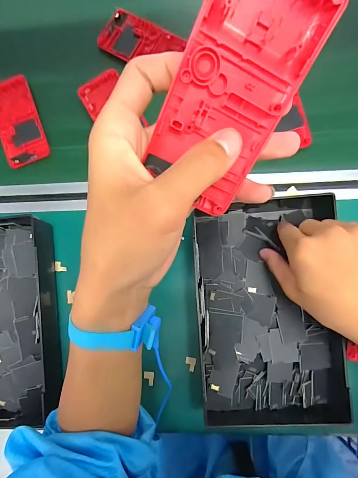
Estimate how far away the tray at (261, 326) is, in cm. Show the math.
Edges: (273, 197), (290, 424)
Actual size ≈ 27.7 cm
Apparent size = √((290 - 273)² + (424 - 197)²) = 228 px
Focal length ≈ 290 px
Depth = focal length · actual size / apparent size = 290 · 27.7 / 228 = 35.2 cm
